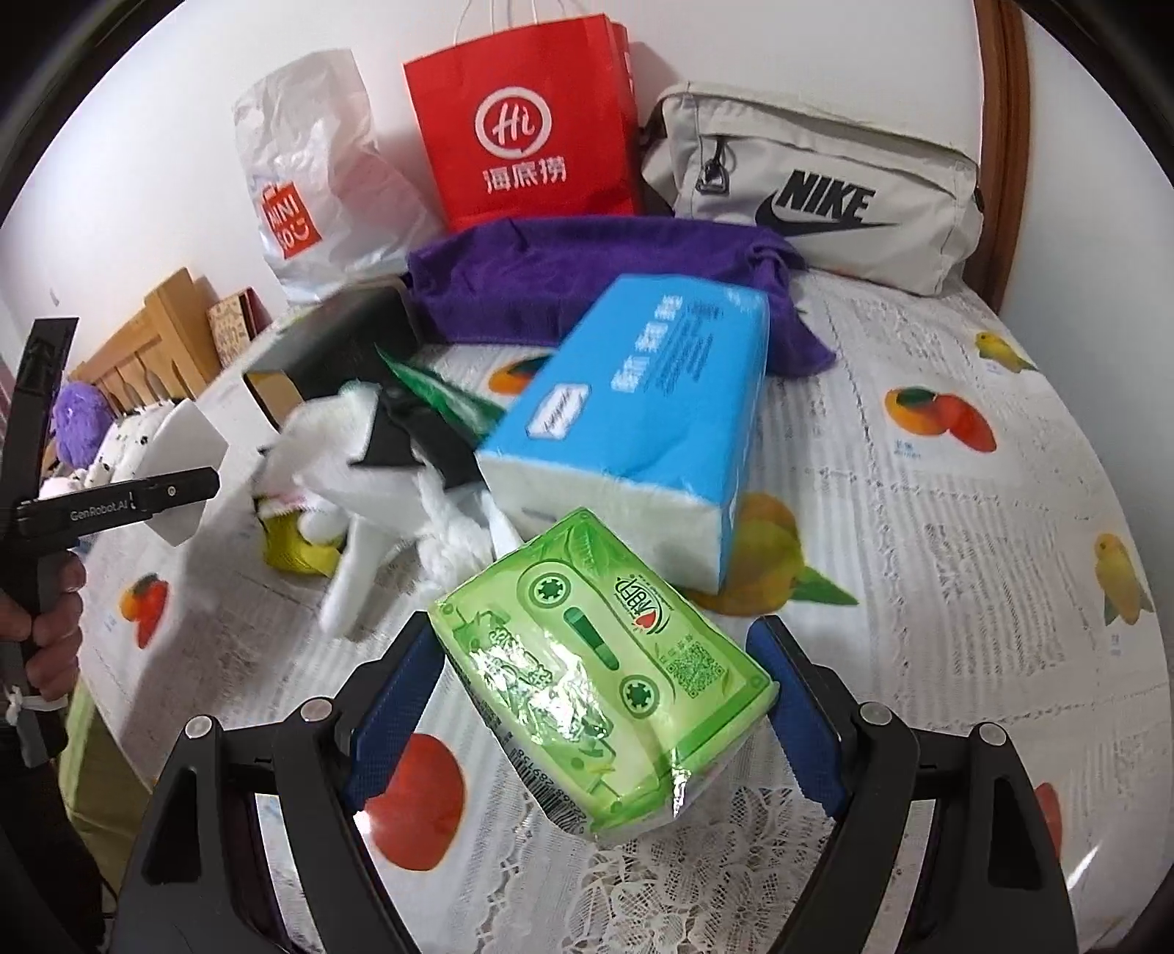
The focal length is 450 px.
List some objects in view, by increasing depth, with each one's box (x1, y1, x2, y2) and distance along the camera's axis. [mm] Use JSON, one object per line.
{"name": "green plastic packet", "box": [429, 509, 779, 843], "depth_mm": 90}
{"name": "blue tissue pack", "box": [478, 276, 770, 593], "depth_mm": 150}
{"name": "white plush toy", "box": [254, 387, 512, 638], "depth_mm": 168}
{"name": "green plastic packet", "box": [376, 347, 506, 441], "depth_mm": 209}
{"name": "black box", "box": [243, 278, 422, 429], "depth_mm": 247}
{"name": "beige Nike bag", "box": [643, 83, 982, 295], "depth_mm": 290}
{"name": "purple towel", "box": [409, 216, 835, 378], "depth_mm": 384}

